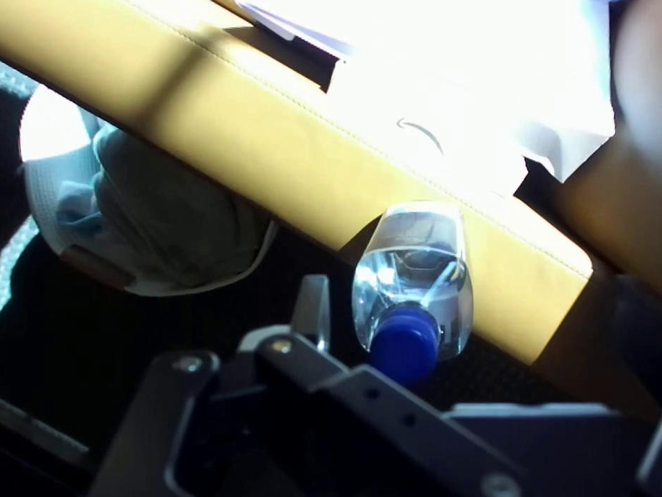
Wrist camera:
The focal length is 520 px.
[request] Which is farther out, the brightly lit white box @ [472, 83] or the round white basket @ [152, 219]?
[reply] The round white basket
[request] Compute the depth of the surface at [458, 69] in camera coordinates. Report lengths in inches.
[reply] Approximately 16.4 inches
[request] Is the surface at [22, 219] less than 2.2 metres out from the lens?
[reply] Yep
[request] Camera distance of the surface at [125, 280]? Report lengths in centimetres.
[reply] Approximately 86.4 centimetres
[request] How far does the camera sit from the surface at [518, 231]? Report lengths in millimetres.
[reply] Approximately 377 millimetres
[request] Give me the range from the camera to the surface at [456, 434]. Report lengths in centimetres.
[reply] Approximately 7.9 centimetres
